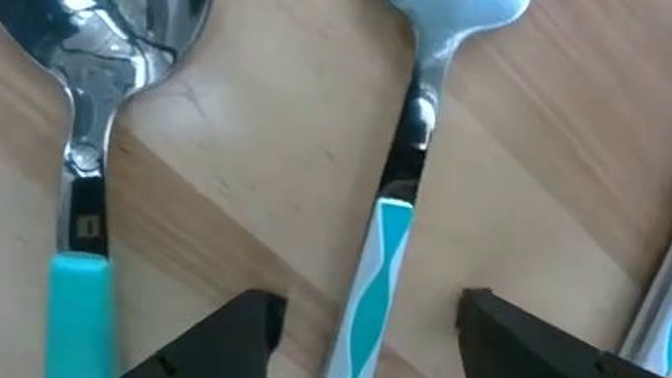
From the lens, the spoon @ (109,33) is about 3.2in away.
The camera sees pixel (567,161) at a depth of 3.7in.
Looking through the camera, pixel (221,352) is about 3.0in away.
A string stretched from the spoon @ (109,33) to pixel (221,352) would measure 2.0in.
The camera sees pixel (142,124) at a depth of 3.4in.
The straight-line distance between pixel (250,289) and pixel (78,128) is 1.6in.
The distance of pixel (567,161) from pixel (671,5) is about 1.1in.
